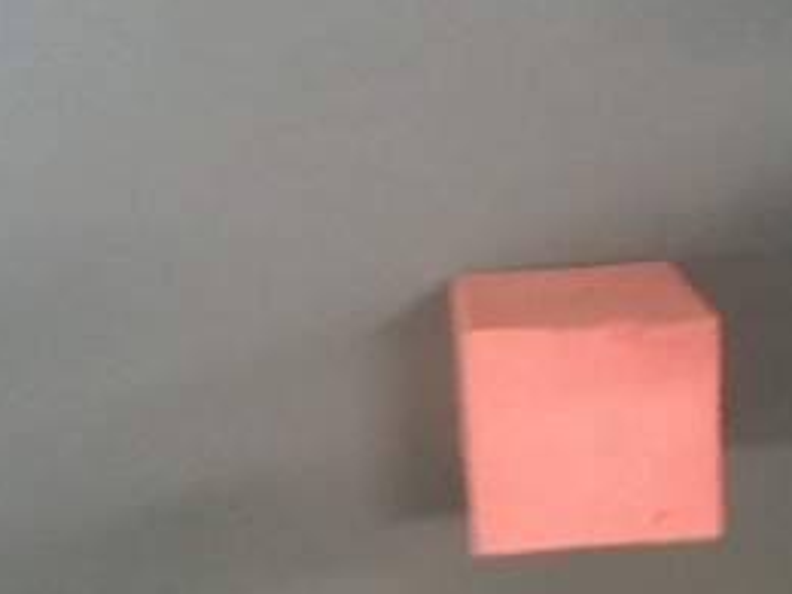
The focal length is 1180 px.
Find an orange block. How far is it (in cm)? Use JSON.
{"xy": [586, 412], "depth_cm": 29.0}
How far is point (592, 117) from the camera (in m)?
0.326
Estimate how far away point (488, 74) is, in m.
0.323
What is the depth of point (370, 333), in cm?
34.1
